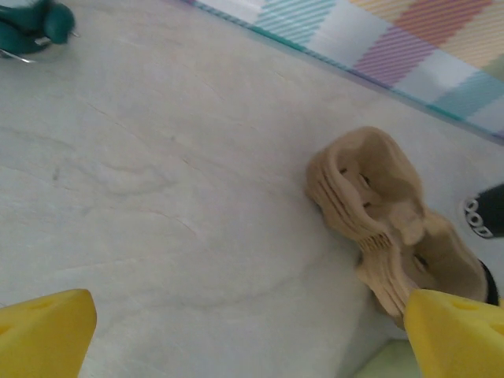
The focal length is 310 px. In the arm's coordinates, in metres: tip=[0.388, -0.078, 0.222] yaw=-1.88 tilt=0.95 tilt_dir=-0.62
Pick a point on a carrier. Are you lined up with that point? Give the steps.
Carrier: pixel (386, 216)
Spot straight below the gripper: (154, 324)
Offset right in the image ≈ 0.197 m
Offset up in the image ≈ 0.094 m
Image right, in the arm's axes = (cos(yaw), sin(yaw)) = (cos(-1.88), sin(-1.88)) = (-0.304, -0.953)
Image up, in the arm's axes = (-sin(yaw), cos(yaw)) = (0.953, -0.304)
Move = offset right * image right + offset up * image up = 0.197 * (-0.304, -0.953) + 0.094 * (0.953, -0.304) = (0.030, -0.216) m
Target = tip + move = (0.388, -0.078) + (0.030, -0.216) = (0.418, -0.294) m
Distance to move = sqrt(0.030^2 + (-0.216)^2) = 0.218 m
Lined up (within 0.02 m)? 0.218 >= 0.02, so no
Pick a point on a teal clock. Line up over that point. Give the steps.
Teal clock: pixel (31, 24)
Spot straight below the gripper: (154, 324)
Offset right in the image ≈ -0.142 m
Offset up in the image ≈ 0.241 m
Image right, in the arm's axes = (cos(yaw), sin(yaw)) = (cos(-1.88), sin(-1.88)) = (-0.304, -0.953)
Image up, in the arm's axes = (-sin(yaw), cos(yaw)) = (0.953, -0.304)
Move = offset right * image right + offset up * image up = -0.142 * (-0.304, -0.953) + 0.241 * (0.953, -0.304) = (0.273, 0.062) m
Target = tip + move = (0.388, -0.078) + (0.273, 0.062) = (0.661, -0.016) m
Distance to move = sqrt(0.273^2 + 0.062^2) = 0.280 m
Lined up before the move (within 0.02 m)? 0.280 >= 0.02, so no
